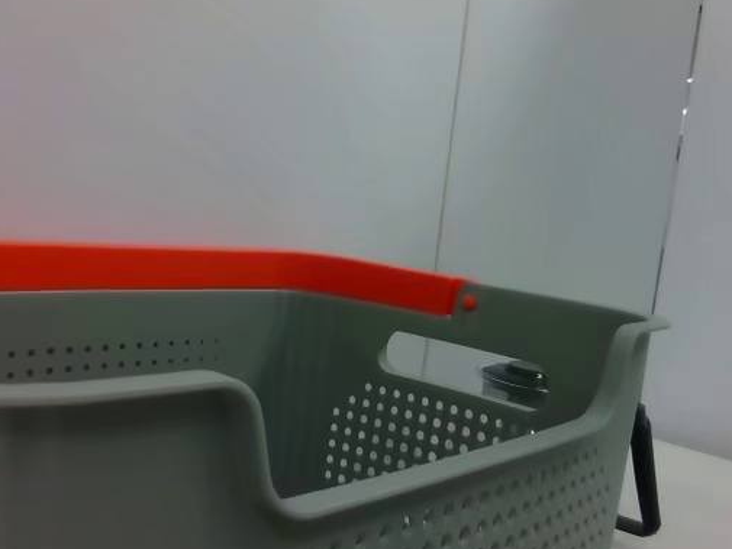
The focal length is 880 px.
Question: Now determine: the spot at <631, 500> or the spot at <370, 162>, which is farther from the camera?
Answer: spot at <631, 500>

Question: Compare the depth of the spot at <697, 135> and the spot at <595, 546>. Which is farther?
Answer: spot at <697, 135>

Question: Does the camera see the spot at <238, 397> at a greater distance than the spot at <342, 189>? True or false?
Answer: false

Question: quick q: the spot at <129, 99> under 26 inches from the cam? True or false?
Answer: true

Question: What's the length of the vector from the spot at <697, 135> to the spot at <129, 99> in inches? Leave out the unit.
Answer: 27.9

